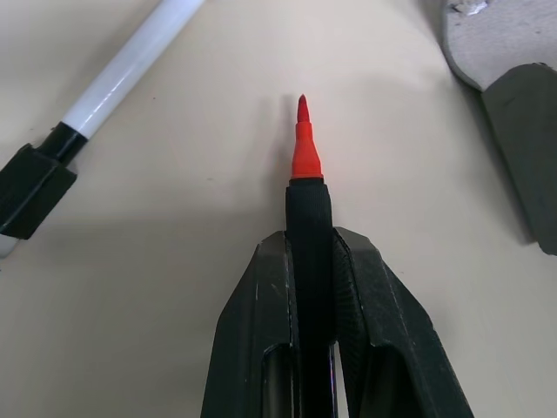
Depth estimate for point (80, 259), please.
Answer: 9.4 centimeters
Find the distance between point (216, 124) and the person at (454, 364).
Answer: no person visible
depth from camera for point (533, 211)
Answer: 10.1 centimeters
